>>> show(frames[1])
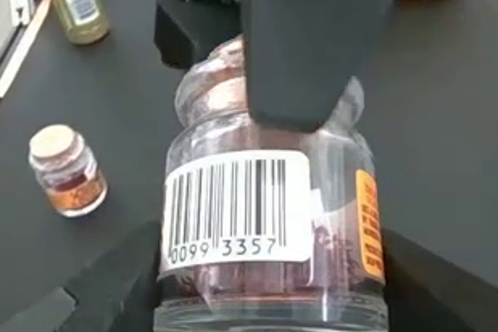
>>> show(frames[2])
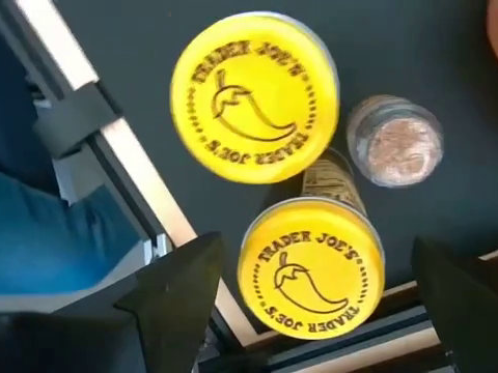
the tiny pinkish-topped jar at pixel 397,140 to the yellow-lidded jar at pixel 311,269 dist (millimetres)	69
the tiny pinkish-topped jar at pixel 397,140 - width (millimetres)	42
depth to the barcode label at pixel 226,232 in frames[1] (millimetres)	82
